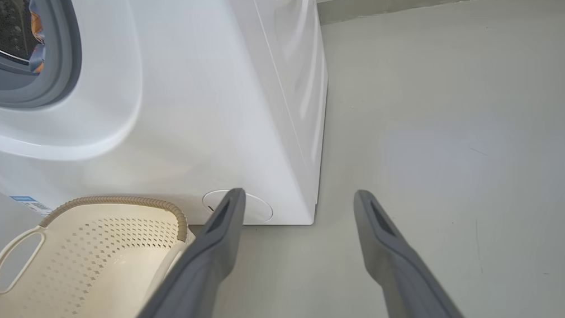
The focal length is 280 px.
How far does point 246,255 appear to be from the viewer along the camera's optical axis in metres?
0.448

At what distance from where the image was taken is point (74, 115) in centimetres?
32.7

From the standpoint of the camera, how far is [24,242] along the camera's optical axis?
0.417m

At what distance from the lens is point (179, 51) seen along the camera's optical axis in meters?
0.213

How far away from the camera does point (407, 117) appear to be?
20.73 inches

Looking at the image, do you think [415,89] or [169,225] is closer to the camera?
[169,225]

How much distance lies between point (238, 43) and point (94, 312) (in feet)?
1.717

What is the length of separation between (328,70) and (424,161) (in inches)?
13.76

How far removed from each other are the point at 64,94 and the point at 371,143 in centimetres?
46.1

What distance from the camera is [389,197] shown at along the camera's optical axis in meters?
0.437

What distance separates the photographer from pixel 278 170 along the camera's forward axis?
319 mm

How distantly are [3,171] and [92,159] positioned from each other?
0.210 meters

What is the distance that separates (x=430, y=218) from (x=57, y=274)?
59.5 cm

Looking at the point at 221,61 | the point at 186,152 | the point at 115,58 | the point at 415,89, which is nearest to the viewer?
the point at 221,61

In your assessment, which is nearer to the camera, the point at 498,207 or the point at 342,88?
the point at 498,207

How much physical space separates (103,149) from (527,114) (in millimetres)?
663

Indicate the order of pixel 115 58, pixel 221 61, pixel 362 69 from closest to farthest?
pixel 221 61 → pixel 115 58 → pixel 362 69

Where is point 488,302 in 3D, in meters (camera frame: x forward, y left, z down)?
(0.319, -0.247, 0.173)

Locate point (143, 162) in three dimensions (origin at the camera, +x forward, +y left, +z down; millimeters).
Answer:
(348, 173, 4)

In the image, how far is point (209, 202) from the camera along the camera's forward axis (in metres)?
0.408

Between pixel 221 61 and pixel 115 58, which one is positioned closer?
pixel 221 61

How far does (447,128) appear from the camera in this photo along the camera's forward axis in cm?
48.2

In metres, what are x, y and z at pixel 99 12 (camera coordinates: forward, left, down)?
(0.215, 0.147, -0.118)
